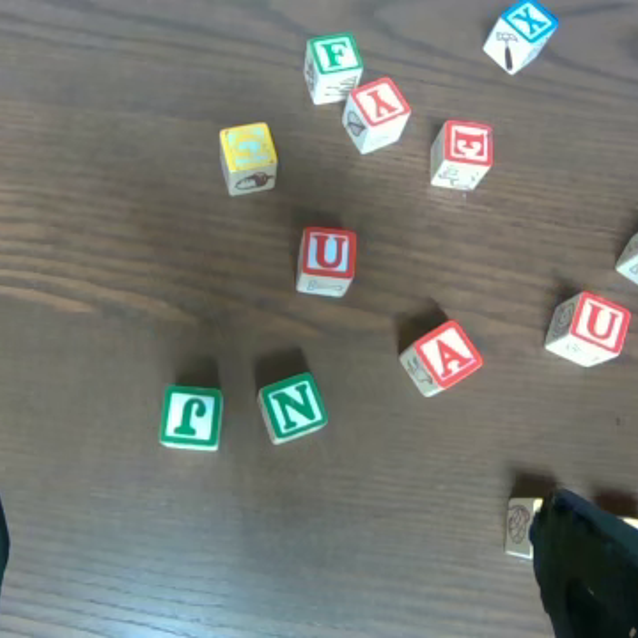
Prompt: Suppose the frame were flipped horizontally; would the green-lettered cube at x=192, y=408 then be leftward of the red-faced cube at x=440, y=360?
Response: no

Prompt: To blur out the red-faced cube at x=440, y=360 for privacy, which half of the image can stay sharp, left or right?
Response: left

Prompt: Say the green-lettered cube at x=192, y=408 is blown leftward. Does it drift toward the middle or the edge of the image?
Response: the edge

